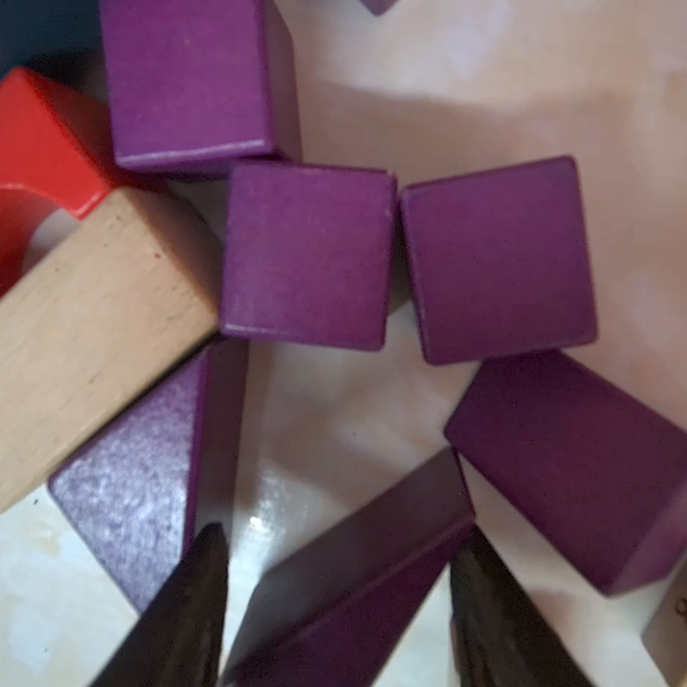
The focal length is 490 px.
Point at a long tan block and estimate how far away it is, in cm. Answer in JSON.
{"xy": [113, 307], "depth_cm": 8.9}
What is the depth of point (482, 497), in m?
0.112
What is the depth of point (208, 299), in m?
0.088
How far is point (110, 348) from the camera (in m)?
0.089
